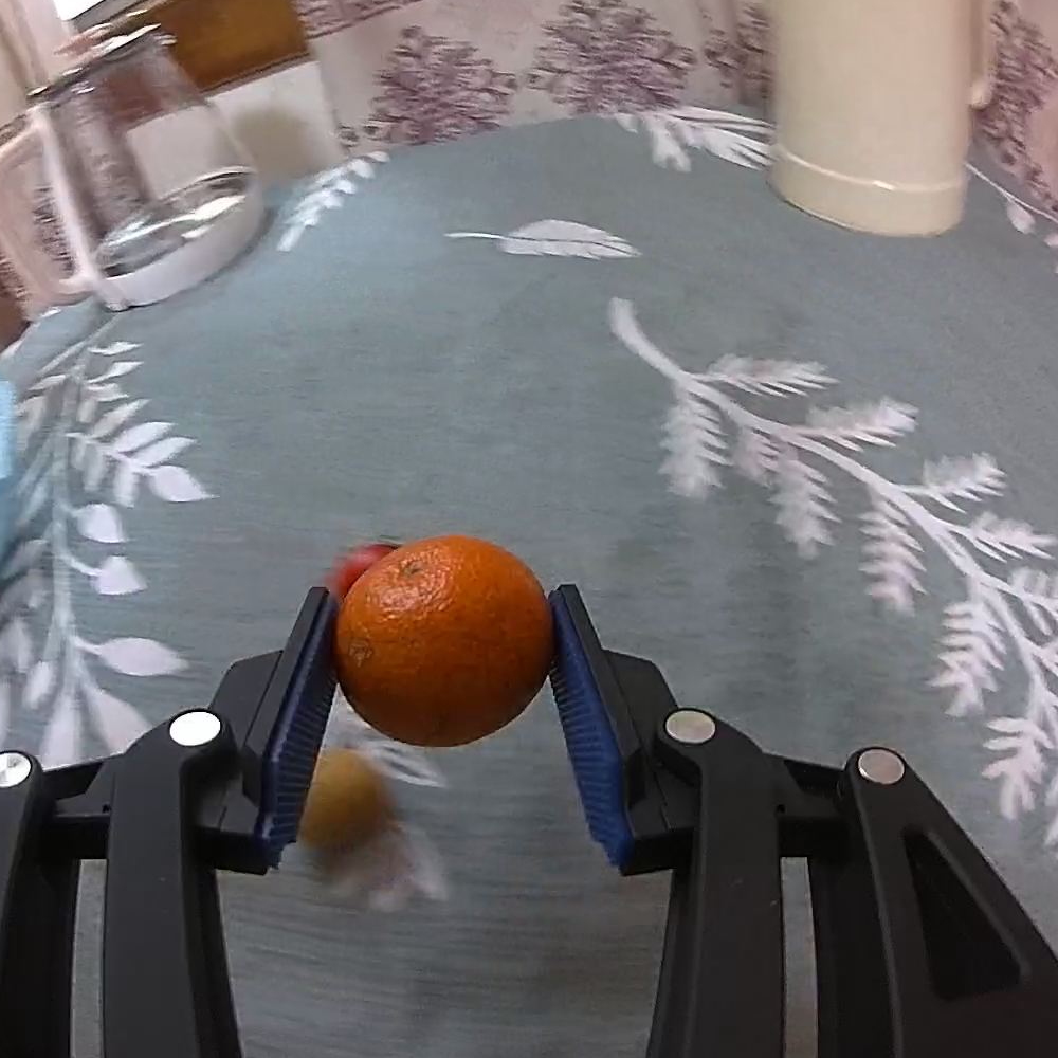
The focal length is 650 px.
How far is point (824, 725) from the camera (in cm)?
13.0
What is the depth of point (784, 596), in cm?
16.0
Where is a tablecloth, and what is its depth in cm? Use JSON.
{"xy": [450, 376], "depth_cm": 27.1}
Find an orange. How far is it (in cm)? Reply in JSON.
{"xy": [444, 640], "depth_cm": 9.9}
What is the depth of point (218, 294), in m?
0.41
